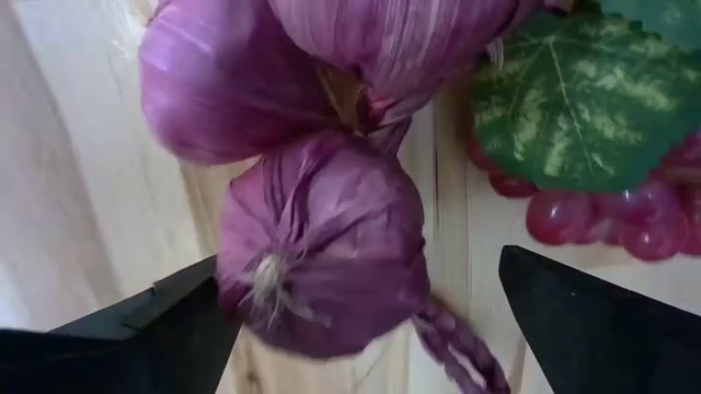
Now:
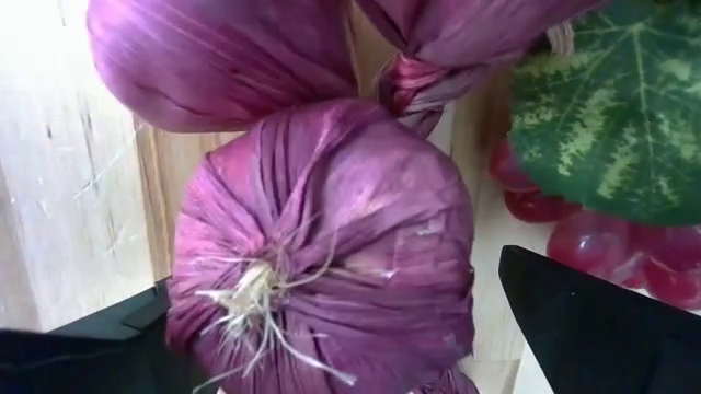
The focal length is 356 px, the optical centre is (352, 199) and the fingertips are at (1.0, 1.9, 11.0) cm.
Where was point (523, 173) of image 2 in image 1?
[491, 160]
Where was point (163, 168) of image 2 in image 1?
[203, 190]
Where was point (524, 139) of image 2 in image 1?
[485, 132]
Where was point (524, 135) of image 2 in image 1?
[485, 129]
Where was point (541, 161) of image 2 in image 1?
[501, 149]
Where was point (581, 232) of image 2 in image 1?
[550, 203]
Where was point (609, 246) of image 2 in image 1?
[574, 213]
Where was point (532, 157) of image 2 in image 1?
[494, 146]
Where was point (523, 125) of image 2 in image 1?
[482, 121]
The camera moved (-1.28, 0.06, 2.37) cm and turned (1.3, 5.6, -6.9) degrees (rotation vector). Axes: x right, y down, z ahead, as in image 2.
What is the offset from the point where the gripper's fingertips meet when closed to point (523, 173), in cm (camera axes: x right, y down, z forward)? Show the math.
In image 1: (491, 160)
Lens distortion: small
With the camera's turn undone = (491, 160) rotated by (-1.3, -5.6, 6.9) degrees = (455, 184)
Shift in x = 455 - 523 = -68 px
Pixels from centre = 455 - 352 = 103 px
Depth = (focal length × move right - pixels from centre × move ahead) / shift = (356 × (-1.28) - 103 × 2.37) / (-68) = (-455.68 - 244.11) / (-68) = -699.79 / (-68) = 10.3 cm
Right of the camera = (x - centre x) × depth / focal length = (523 - 352) × 10.3 / 356 = 4.9 cm
Down from the camera = (y - centre y) × depth / focal length = (173 - 199) × 10.3 / 356 = -0.8 cm
Offset = (right, down, depth) - fingertips = (4.9, -0.8, 10.3) - (1.0, 1.9, 11.0) = (3.9, -2.7, -0.7) cm
Would the fingertips close on that exact spot? no
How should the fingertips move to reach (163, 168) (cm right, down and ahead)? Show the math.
In image 1: (203, 190)
Lens distortion: small
With the camera's turn undone = (203, 190) rotated by (-1.3, -5.6, 6.9) degrees = (162, 177)
Shift in y = 177 - 168 = 9 px, too small to triangulate
Depth by eye ≈ 9.7 cm
Right of the camera = (x - centre x) × depth / focal length = (163 - 352) × 9.7 / 356 = -5.1 cm
Down from the camera = (y - centre y) × depth / focal length = (168 - 199) × 9.7 / 356 = -0.8 cm
Offset = (right, down, depth) - fingertips = (-5.1, -0.8, 9.7) - (1.0, 1.9, 11.0) = (-6.1, -2.7, -1.3) cm
Would the fingertips close on that exact spot? no
